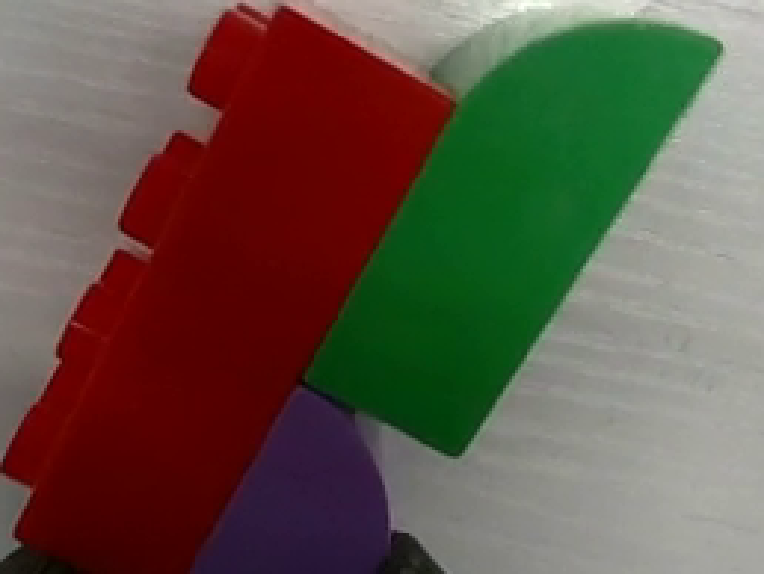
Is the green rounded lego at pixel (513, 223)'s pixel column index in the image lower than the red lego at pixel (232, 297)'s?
no
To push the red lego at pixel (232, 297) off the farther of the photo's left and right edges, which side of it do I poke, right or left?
left
